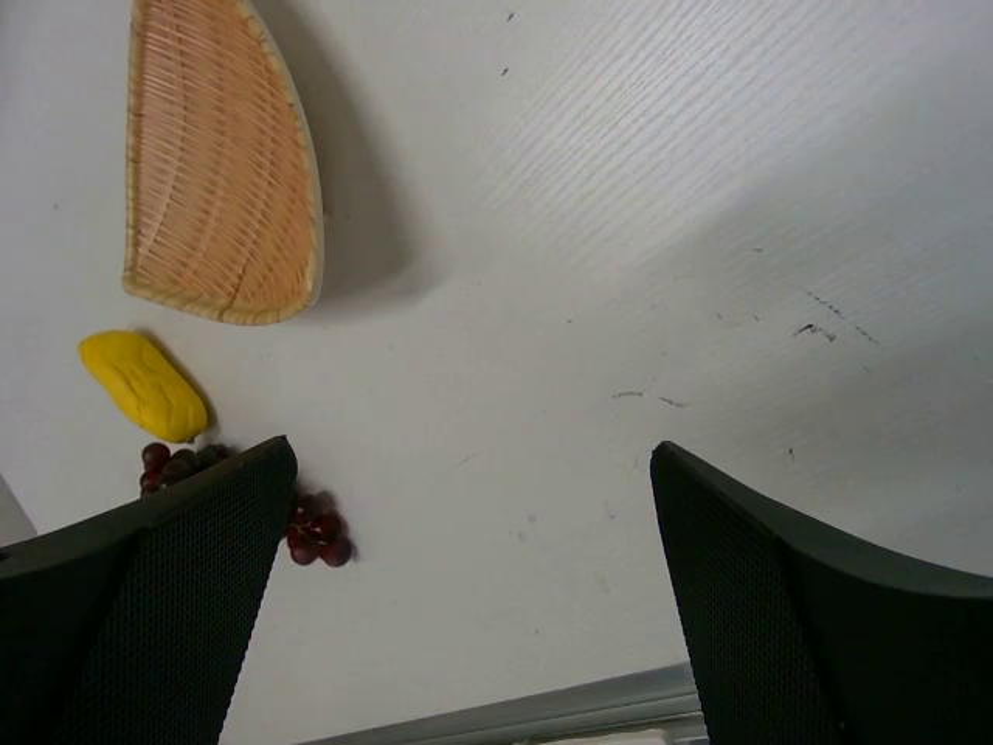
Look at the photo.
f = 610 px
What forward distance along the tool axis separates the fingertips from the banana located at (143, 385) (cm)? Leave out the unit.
21.1
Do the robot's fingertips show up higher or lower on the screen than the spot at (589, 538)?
higher
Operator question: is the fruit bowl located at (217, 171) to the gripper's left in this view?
yes
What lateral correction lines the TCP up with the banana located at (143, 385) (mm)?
271 to the left
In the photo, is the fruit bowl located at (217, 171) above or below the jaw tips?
above
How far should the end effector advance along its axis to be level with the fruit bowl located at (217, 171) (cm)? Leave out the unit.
26.2
